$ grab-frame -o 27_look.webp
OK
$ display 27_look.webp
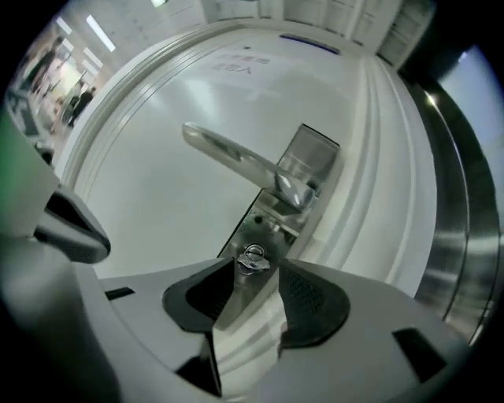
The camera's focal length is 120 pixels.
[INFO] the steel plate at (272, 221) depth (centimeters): 13.4
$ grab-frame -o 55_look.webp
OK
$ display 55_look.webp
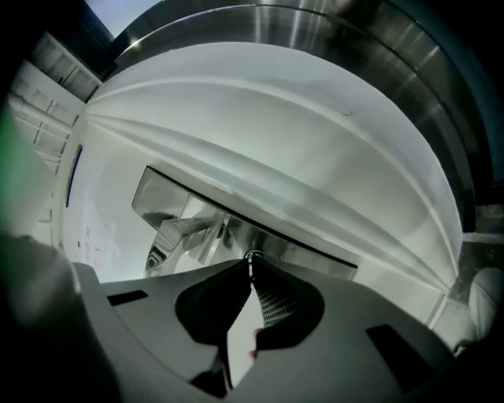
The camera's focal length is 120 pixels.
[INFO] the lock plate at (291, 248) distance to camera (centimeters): 11.9
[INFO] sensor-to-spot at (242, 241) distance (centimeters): 12.0
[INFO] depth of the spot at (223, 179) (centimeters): 10.9
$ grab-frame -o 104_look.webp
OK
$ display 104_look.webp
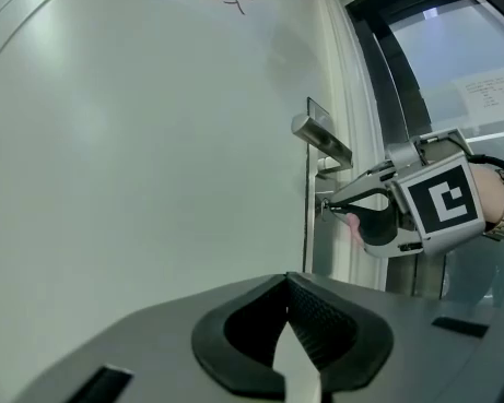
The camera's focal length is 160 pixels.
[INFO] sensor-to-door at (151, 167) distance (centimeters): 13.5
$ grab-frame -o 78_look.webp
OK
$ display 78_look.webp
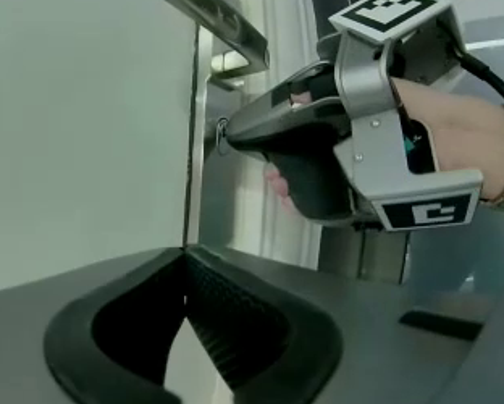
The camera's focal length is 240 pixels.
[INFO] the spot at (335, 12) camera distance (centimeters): 48.2
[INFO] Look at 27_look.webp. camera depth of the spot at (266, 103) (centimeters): 17.5
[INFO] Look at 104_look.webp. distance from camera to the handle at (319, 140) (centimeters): 16.1
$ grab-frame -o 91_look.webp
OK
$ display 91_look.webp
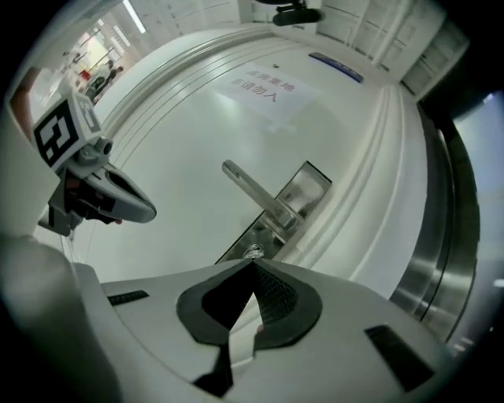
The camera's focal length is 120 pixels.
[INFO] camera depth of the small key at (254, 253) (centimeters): 20.6
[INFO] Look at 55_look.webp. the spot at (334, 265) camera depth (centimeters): 11.5
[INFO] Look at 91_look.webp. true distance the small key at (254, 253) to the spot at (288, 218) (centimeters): 9.7
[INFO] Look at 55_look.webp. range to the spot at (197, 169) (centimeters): 11.1
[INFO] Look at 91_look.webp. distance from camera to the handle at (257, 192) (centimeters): 16.2
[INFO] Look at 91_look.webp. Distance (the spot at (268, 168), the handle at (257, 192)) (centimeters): 9.7
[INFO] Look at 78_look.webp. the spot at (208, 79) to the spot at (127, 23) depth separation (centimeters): 7.8
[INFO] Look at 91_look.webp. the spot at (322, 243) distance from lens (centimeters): 17.7
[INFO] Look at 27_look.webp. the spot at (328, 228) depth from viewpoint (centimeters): 11.9
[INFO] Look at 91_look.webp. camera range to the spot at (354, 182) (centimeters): 18.8
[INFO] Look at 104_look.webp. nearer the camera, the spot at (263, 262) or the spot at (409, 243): spot at (409, 243)
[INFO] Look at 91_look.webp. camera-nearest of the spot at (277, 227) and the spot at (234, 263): spot at (234, 263)
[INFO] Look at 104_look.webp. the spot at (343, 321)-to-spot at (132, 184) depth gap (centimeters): 7.3
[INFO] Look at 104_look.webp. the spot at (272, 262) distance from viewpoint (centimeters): 19.7
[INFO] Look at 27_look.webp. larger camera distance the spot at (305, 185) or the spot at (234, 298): spot at (234, 298)
